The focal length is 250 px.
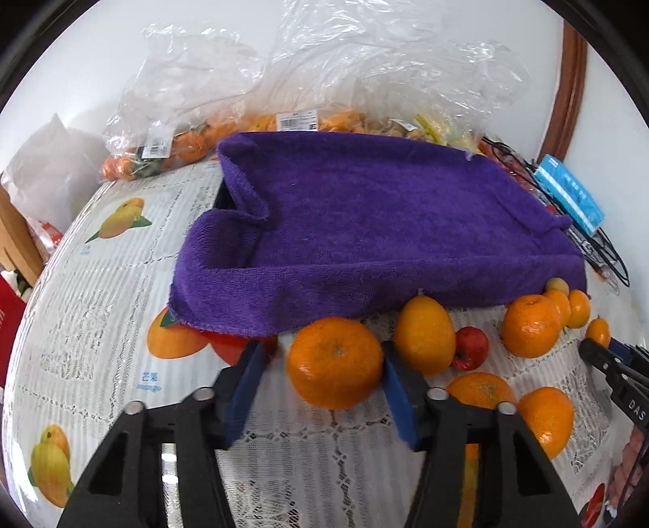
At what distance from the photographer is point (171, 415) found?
0.065 metres

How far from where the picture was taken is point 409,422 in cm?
6.9

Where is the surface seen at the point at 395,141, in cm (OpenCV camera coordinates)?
(8.8, -16.5, 25.1)

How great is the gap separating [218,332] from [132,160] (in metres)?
0.268

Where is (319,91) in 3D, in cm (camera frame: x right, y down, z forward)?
(-0.2, -23.5, 24.4)

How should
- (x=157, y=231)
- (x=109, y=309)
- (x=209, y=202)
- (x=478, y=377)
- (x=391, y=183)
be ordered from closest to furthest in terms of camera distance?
1. (x=478, y=377)
2. (x=109, y=309)
3. (x=157, y=231)
4. (x=209, y=202)
5. (x=391, y=183)

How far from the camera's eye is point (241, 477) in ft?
0.267

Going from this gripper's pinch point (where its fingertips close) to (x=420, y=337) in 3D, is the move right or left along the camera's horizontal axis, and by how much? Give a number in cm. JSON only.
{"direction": "right", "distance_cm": 4.6}

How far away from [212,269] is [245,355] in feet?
0.134

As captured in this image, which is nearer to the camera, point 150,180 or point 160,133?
point 160,133

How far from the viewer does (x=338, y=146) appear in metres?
0.246

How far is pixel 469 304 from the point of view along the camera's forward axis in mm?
138

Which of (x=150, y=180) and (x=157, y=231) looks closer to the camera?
(x=157, y=231)

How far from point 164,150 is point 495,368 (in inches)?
14.55

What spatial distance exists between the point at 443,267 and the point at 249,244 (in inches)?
4.64

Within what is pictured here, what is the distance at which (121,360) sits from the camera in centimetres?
10.8

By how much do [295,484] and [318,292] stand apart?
0.090 m

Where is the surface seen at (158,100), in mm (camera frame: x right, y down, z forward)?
(-175, -196, 173)

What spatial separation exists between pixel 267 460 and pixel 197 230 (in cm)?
12.2

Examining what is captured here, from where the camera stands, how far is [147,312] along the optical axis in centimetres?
13.1

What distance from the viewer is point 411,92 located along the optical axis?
23.7 cm

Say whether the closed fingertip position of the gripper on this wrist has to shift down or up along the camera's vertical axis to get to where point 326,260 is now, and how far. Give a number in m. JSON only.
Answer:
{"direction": "up", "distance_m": 0.048}

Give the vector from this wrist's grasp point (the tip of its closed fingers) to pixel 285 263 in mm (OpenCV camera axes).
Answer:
(-21, -46, 24)

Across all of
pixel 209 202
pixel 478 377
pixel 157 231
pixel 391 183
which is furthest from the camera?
pixel 391 183

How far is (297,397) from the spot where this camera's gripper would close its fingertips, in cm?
3.1

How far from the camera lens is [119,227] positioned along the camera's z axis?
0.182 meters

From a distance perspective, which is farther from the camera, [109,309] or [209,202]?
[209,202]
